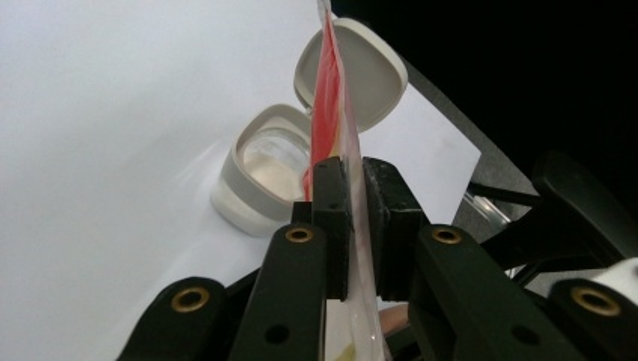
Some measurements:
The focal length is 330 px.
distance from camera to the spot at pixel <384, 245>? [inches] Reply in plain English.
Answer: Looks like 3.2 inches.
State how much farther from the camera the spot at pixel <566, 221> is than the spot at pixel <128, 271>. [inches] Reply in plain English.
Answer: My estimate is 6.0 inches.
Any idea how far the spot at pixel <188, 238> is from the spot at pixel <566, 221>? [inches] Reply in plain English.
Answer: roughly 17.5 inches
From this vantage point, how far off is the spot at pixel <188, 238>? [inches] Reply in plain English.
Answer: Depth: 11.2 inches.
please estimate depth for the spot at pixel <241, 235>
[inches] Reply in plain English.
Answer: It's 12.0 inches away.
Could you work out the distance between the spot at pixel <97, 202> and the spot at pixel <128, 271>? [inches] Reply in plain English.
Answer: Approximately 2.5 inches.
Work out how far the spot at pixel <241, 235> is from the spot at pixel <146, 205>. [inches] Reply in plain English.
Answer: About 3.4 inches.
